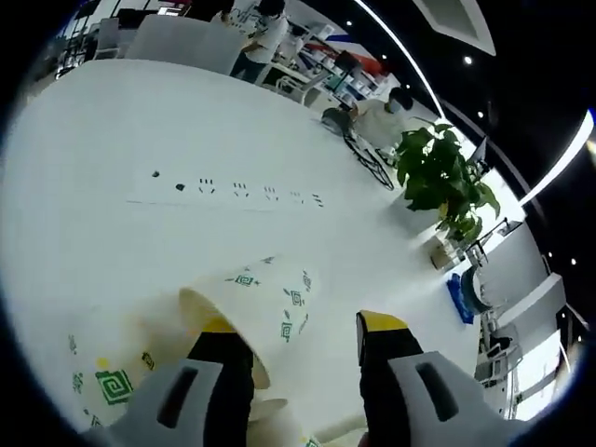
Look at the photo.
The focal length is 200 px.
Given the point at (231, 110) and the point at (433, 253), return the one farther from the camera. The point at (433, 253)
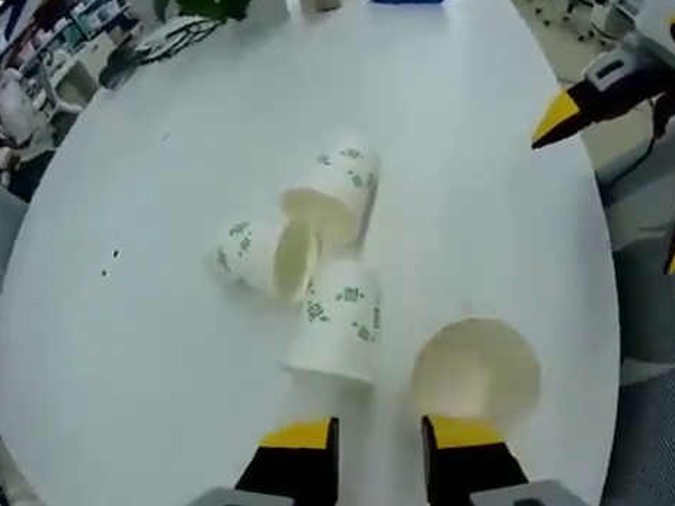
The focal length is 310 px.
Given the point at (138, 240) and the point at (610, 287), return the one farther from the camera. The point at (138, 240)
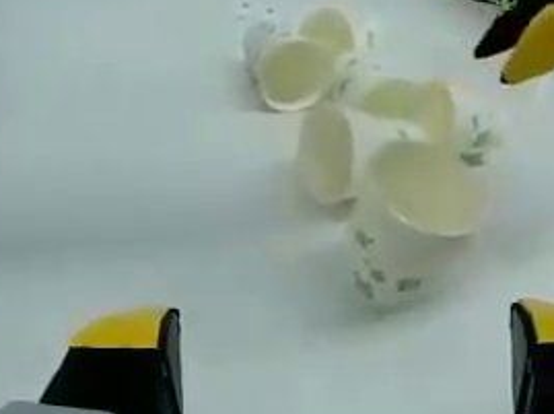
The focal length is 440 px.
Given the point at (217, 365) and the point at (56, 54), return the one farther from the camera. The point at (56, 54)
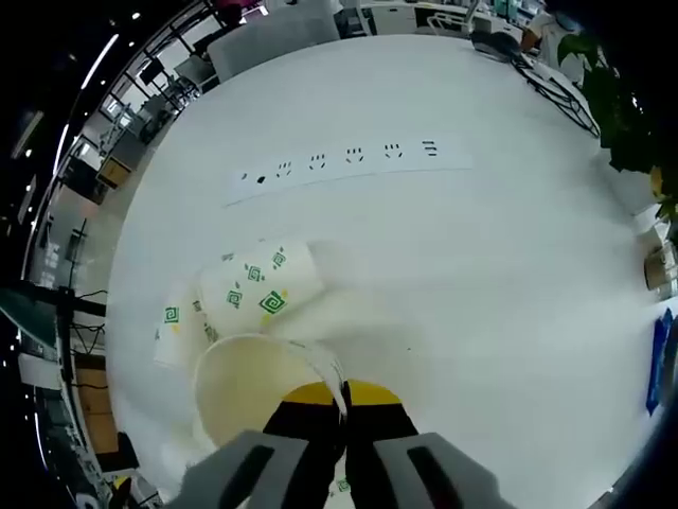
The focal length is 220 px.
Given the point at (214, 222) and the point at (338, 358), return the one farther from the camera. The point at (214, 222)
